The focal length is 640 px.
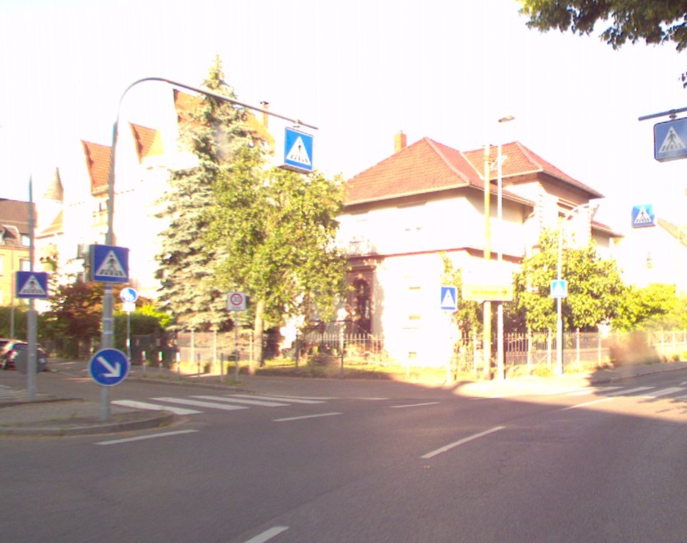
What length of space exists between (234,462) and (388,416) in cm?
461

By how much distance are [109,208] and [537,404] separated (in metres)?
50.0

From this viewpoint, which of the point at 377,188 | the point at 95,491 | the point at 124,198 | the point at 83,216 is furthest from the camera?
the point at 83,216

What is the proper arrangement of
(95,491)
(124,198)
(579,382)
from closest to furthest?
(95,491)
(579,382)
(124,198)

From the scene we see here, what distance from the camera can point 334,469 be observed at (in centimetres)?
733

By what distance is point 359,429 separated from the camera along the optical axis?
10.5 m

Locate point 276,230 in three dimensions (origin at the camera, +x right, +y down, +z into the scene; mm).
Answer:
(-2184, -1453, 24936)

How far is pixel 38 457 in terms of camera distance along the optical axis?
9.02 meters

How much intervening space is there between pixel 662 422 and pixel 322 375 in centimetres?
1349

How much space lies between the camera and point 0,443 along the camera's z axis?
1041 cm

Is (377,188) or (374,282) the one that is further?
(377,188)

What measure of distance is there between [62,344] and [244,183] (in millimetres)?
28139

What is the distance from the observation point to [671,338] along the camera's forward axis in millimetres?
34800

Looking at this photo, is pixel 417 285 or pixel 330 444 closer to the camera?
pixel 330 444

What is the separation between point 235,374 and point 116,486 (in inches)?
719

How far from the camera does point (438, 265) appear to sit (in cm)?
2619

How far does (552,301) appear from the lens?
892 inches

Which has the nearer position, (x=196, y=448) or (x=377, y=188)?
(x=196, y=448)

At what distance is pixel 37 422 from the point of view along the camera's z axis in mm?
13229

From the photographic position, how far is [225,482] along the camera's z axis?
695 cm

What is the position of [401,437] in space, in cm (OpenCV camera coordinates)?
(94, 247, 952)

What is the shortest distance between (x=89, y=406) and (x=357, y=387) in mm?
7230

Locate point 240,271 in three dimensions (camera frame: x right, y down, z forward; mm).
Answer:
(-3388, 42, 24451)
